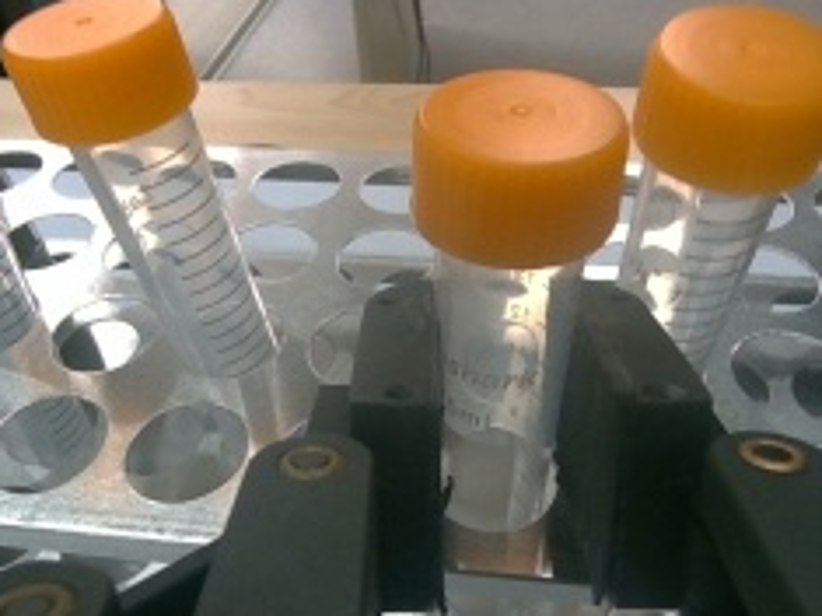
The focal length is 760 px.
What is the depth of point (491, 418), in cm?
8.7
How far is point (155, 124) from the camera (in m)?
0.094
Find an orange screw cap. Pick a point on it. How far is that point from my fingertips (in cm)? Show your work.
Where the fingertips would meet: pixel (503, 397), depth ≈ 11.2 cm
Orange screw cap: pixel (96, 64), depth ≈ 8.8 cm
Forward = object depth - fingertip depth = 8.8 - 11.2 = -2.4 cm
Right of the fingertips ≈ -4.9 cm
Down from the fingertips ≈ -4.0 cm
Straight-line distance = √(forward² + right² + down²) = √((-2.4)² + (-4.9)² + (-4.0)²) = 6.8 cm
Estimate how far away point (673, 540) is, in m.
0.078
